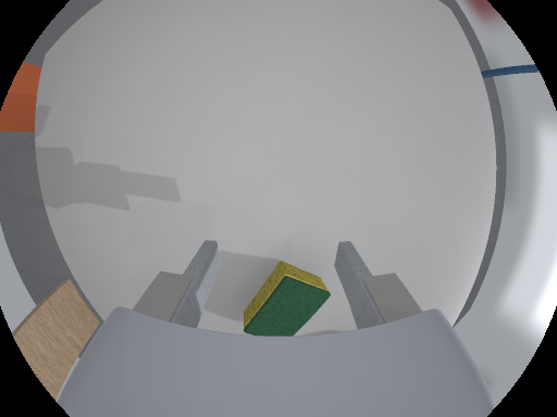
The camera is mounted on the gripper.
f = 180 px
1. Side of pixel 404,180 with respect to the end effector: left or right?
right
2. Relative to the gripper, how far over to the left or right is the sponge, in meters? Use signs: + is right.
+0.006
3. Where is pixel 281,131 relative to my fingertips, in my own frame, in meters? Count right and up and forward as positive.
+0.003, +0.076, +0.073
